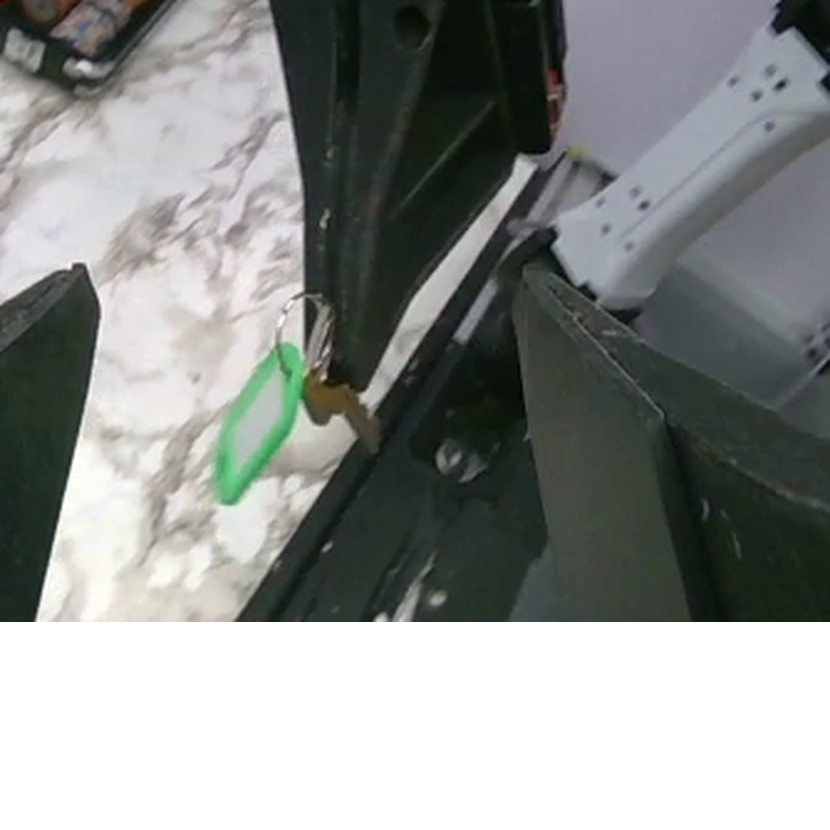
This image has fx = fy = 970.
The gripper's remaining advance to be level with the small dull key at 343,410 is two centimetres.
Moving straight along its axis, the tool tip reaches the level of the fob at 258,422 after one centimetre.
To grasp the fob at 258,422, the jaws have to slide left.
